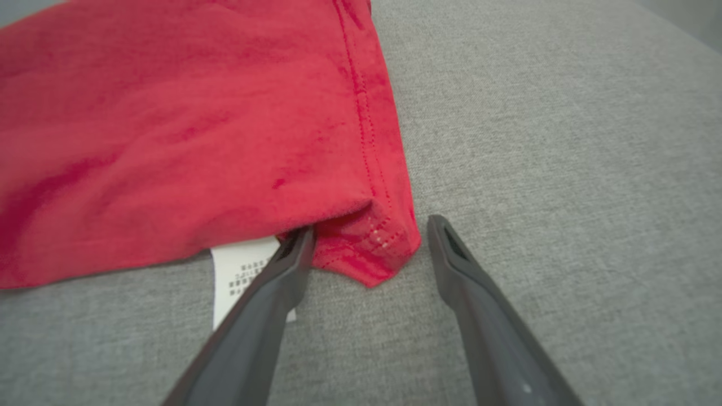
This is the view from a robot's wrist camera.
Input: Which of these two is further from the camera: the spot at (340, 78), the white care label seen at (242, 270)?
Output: The spot at (340, 78)
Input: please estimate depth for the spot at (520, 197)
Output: 10.6 cm
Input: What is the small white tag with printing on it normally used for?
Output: It normally gives information about the fabric, such as how to wash it.
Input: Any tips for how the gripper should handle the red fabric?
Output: Pinch the corner gently and lift slowly.
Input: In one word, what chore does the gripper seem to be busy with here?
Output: Folding
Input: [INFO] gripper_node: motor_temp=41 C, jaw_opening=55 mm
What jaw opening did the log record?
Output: The log recorded a jaw opening of 55 mm.
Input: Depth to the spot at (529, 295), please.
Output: 8.8 cm
